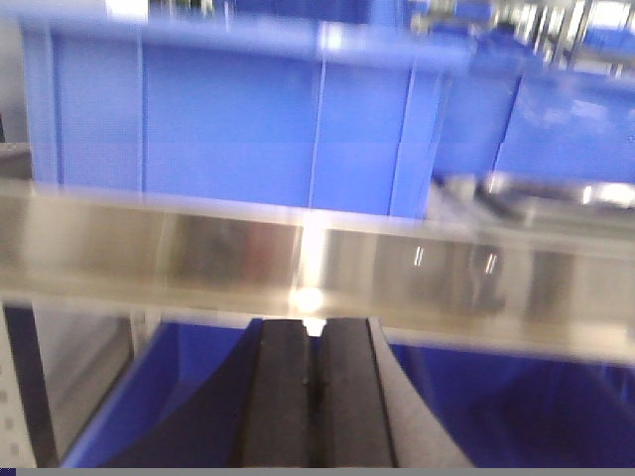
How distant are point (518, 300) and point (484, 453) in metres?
0.625

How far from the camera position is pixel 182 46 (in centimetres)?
37.7

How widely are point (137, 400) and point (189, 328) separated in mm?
188

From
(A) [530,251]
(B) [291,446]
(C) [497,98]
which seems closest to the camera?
(B) [291,446]

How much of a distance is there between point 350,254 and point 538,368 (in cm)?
74.4

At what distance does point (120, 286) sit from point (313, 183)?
7.00 inches

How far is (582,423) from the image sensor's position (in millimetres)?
906

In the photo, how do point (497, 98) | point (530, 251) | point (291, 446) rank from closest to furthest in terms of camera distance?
point (291, 446), point (530, 251), point (497, 98)

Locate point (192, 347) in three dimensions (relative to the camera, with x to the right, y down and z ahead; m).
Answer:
(-0.221, 0.257, 0.958)

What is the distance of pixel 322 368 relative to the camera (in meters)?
0.090

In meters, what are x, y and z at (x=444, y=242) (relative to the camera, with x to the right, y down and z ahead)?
(0.114, 0.022, 0.405)

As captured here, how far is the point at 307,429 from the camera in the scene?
0.245ft

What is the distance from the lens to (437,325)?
409 mm

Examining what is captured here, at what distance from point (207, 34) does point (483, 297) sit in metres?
0.307

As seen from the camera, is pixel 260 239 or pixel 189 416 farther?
pixel 260 239

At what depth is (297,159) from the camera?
397mm

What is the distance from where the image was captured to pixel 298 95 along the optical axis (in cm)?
37.8

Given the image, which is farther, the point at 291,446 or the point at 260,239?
the point at 260,239

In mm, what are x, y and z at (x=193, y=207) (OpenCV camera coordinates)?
(-92, -7, 404)

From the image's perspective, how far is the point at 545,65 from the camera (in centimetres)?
63.2

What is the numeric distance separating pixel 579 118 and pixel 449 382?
1.821 feet

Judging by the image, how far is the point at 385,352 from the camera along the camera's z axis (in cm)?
9.6

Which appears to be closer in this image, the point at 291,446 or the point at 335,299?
the point at 291,446
